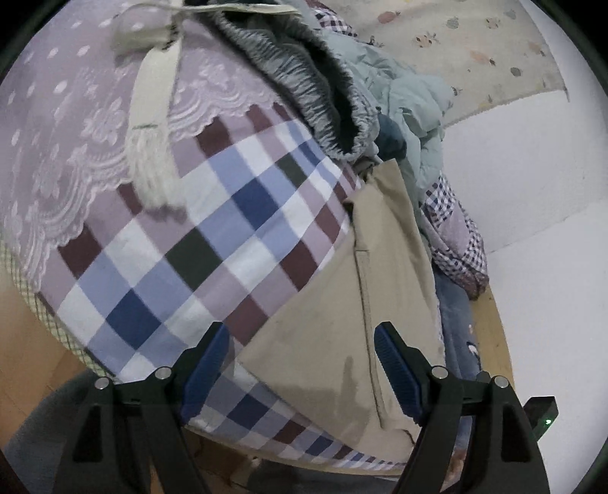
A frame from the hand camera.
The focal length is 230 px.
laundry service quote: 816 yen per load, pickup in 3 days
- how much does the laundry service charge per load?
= 816 yen
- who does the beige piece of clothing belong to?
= i can't tell who owns it from the photo.
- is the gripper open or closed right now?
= it's open, with its two fingers spread apart.
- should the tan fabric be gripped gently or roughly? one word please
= gently
- whats closer to the camera the spot at (304, 76) or the checked bed sheet at (212, 243)
= checked bed sheet
